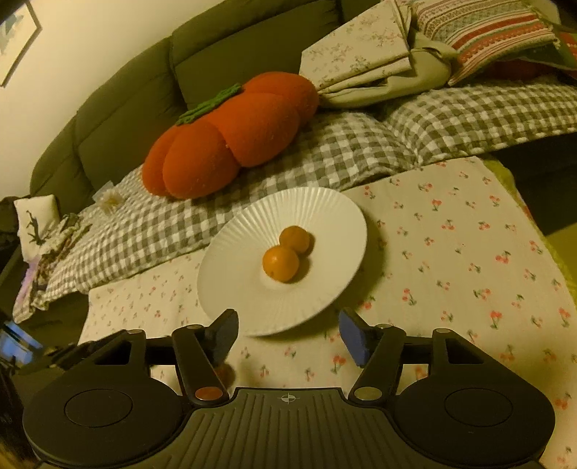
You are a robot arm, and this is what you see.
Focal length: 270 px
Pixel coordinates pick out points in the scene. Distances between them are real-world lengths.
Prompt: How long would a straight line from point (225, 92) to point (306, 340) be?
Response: roughly 0.439m

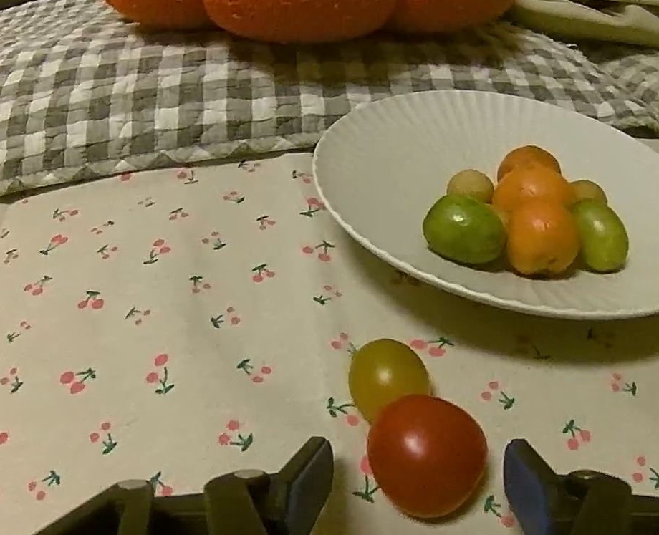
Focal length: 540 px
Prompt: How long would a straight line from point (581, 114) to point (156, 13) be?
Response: roughly 0.297m

